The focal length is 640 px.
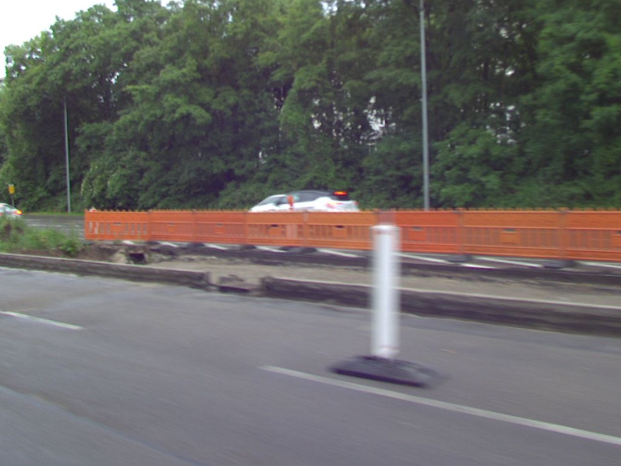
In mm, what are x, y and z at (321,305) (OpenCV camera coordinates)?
(160, 1119, 10307)

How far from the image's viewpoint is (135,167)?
4668cm

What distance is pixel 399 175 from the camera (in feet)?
104

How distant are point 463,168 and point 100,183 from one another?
28.2 meters

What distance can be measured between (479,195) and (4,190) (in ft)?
162

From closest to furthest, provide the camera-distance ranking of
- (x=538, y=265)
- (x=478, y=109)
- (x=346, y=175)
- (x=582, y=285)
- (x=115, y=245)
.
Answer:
(x=582, y=285) < (x=538, y=265) < (x=115, y=245) < (x=478, y=109) < (x=346, y=175)

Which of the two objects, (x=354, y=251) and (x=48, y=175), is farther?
(x=48, y=175)

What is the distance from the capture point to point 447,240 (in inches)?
561

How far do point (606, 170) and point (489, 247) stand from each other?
46.9 ft

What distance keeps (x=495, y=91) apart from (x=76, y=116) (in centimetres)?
3900

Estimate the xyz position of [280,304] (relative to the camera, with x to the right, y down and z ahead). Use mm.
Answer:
(-523, 1160, 10699)

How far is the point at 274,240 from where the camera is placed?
17.5 metres

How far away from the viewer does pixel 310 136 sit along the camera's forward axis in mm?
34429

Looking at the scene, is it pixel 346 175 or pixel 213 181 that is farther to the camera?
pixel 213 181

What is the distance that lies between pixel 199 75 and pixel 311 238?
28.4 metres

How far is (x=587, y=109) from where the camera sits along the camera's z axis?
76.9 ft

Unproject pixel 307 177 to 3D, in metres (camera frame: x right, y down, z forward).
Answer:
(-0.22, -2.88, 34.30)

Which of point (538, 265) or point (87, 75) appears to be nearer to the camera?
point (538, 265)

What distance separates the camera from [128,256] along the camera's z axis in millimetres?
19067

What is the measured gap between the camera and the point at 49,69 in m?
49.5

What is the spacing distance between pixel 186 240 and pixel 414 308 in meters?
11.6

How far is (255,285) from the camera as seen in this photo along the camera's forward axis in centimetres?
1330

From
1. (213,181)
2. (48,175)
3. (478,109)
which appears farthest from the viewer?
(48,175)
